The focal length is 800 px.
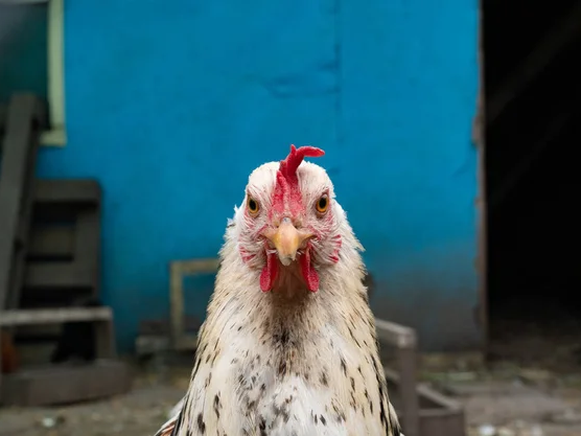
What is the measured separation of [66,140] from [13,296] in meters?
1.07

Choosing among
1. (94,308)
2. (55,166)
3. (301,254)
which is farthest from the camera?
(55,166)

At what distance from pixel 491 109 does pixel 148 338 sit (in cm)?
390

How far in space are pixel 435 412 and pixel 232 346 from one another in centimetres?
219

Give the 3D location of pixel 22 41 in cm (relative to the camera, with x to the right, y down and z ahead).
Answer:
(-173, -114, 519)

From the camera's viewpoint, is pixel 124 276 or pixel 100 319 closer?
pixel 100 319

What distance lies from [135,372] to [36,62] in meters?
2.13

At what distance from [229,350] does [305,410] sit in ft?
0.61

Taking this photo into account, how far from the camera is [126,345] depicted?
5159mm

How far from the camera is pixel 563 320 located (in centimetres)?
693

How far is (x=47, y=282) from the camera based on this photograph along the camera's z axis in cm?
492

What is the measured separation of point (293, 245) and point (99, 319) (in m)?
3.18

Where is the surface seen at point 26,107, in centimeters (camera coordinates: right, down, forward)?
(-162, -68, 494)

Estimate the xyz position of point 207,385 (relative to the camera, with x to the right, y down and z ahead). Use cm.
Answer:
(-16, 32, 151)

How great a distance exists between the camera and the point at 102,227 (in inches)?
203

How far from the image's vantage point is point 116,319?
16.9 feet

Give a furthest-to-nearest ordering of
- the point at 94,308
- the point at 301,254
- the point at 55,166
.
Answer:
1. the point at 55,166
2. the point at 94,308
3. the point at 301,254

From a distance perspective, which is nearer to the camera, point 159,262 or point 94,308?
point 94,308

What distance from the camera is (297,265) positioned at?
4.87 ft

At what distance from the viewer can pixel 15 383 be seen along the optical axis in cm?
417

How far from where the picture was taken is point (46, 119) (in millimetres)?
5174

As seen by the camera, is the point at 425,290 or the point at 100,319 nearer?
the point at 100,319

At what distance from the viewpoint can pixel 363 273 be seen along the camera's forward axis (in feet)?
5.60
